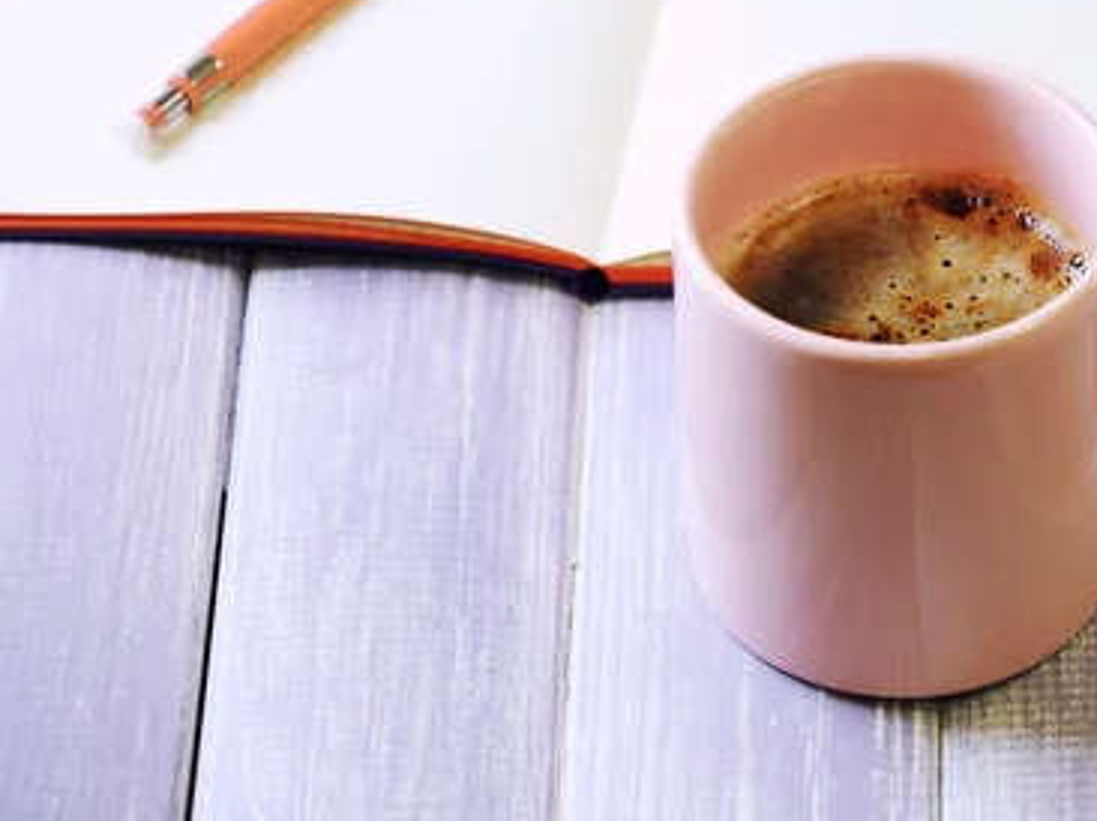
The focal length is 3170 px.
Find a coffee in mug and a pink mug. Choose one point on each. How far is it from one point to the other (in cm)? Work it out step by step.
Coffee in mug: pixel (903, 256), depth: about 57.7 cm
Pink mug: pixel (936, 429), depth: about 52.3 cm
Difference in the image plane: about 2.9 cm
Depth difference = 57.7 - 52.3 = 5.4 cm
Total distance = sqrt(difference in the image plane^2 + depth difference^2) = sqrt(2.9^2 + 5.4^2) = 6.1 cm
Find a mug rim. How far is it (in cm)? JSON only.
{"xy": [903, 352], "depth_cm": 51.4}
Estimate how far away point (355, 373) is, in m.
0.632
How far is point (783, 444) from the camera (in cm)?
53.4
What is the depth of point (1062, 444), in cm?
54.1
